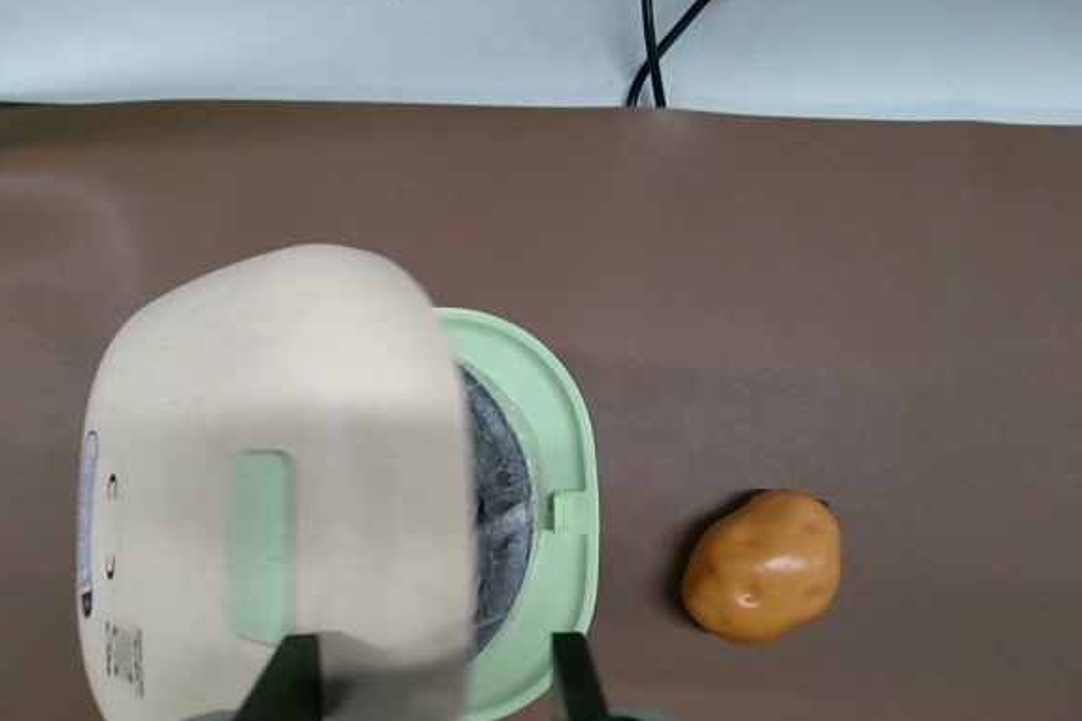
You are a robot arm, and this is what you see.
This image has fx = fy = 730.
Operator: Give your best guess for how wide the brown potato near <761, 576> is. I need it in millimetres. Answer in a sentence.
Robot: I'd say 88 mm.
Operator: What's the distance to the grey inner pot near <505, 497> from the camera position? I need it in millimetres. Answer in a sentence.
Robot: I'd estimate 267 mm.
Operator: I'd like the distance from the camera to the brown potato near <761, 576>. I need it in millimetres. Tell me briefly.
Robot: Maybe 369 mm.
